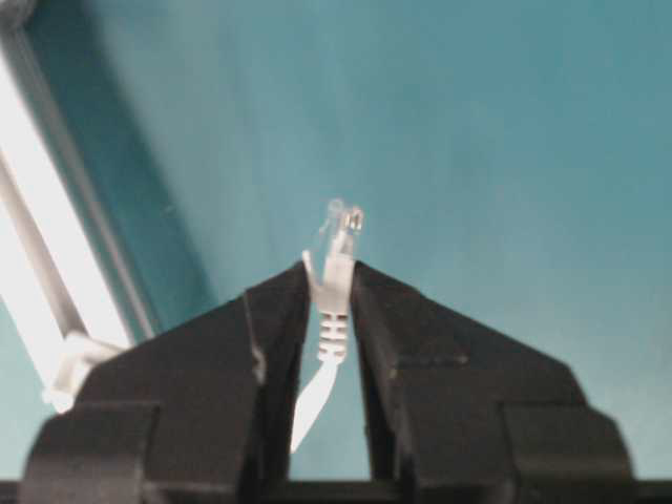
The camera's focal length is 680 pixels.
From where the picture was taken, the surface at column 655, row 212 is about 23.0 cm away.
The estimated depth of the surface at column 580, row 143 from the camera is 22.5 cm.
Checking the surface at column 384, row 326 against the surface at column 305, row 44, the farther from the camera turns out to be the surface at column 305, row 44.
In camera coordinates, the surface at column 539, row 172 has a depth of 22.6 cm.
Between the surface at column 248, row 167 and the surface at column 655, row 212, the distance is 13.7 cm.
From where the picture was taken, the surface at column 550, row 243 is about 23.0 cm away.
